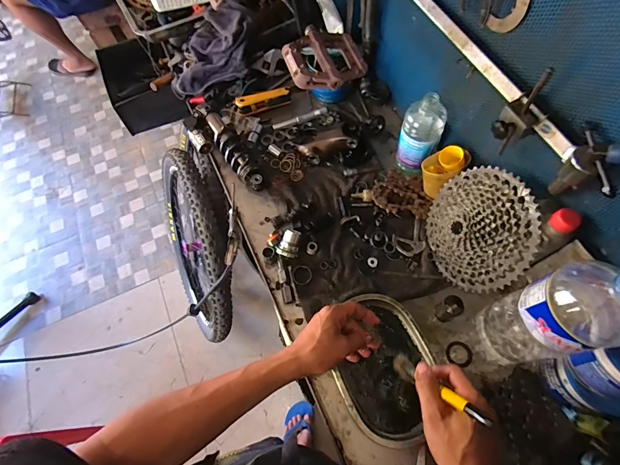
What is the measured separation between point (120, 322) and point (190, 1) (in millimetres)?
1254

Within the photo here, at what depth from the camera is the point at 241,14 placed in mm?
767

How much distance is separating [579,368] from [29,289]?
1.90 meters

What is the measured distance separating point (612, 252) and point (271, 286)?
0.50m

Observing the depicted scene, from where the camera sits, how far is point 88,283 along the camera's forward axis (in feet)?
4.98

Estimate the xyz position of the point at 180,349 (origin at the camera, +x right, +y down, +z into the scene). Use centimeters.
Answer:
(-53.9, 48.5, 141.6)

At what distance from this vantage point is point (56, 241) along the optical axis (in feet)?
5.37

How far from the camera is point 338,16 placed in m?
0.79

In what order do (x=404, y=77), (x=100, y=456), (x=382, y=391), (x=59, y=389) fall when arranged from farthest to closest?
(x=59, y=389)
(x=404, y=77)
(x=382, y=391)
(x=100, y=456)

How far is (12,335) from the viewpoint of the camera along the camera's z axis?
145.7 centimetres

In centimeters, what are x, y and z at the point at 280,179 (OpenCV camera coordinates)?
(-6.0, -11.1, 70.7)

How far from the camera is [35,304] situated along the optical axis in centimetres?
148.7

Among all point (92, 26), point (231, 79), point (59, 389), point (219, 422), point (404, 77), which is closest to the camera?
point (219, 422)

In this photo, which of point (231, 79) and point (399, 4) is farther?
point (231, 79)

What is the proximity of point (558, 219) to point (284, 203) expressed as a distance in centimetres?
45.3

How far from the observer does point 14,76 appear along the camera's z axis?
7.013ft

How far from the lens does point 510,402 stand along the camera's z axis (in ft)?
1.70

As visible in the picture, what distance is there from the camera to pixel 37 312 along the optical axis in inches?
58.77

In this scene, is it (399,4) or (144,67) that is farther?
(144,67)

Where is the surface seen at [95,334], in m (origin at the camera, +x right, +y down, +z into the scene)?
(-0.905, 0.431, 1.438)

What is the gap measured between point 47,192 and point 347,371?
6.254ft

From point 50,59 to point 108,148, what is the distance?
883mm
